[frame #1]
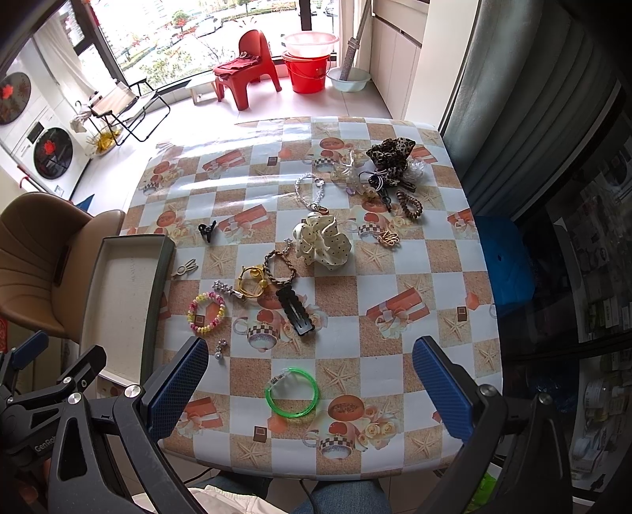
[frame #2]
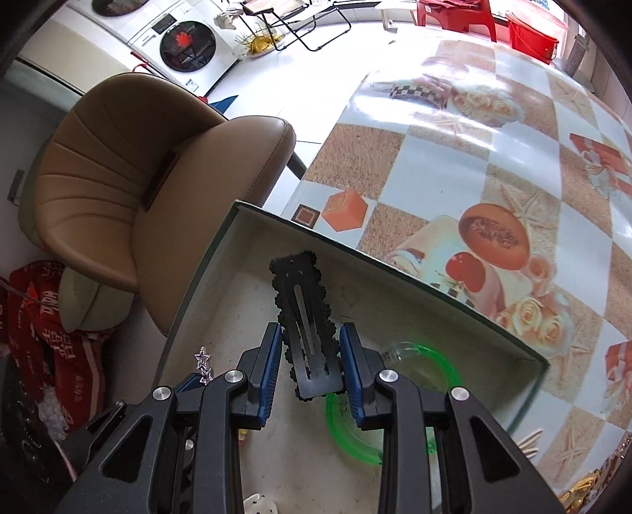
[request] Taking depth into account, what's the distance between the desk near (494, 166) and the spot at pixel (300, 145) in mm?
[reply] Just about 954 mm.
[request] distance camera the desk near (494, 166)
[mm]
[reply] The desk near (494, 166) sits about 122 mm away.
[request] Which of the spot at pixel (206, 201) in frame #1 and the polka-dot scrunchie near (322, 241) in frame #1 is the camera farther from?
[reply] Farther: the spot at pixel (206, 201) in frame #1
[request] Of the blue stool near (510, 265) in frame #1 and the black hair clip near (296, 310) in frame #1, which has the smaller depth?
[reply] The black hair clip is closest.
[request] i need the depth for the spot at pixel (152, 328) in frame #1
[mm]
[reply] It's roughly 351 mm from the lens.
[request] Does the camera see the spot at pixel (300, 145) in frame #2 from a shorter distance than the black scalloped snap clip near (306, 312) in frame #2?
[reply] No.
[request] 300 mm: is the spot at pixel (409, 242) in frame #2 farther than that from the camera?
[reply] No.
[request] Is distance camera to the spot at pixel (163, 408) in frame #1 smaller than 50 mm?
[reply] No.
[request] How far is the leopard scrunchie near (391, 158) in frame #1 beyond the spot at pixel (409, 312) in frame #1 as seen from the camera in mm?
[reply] Approximately 60 mm.
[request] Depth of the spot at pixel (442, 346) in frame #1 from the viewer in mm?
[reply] Depth: 331 mm.
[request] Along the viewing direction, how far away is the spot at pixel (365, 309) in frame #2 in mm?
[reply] Roughly 135 mm from the viewpoint.
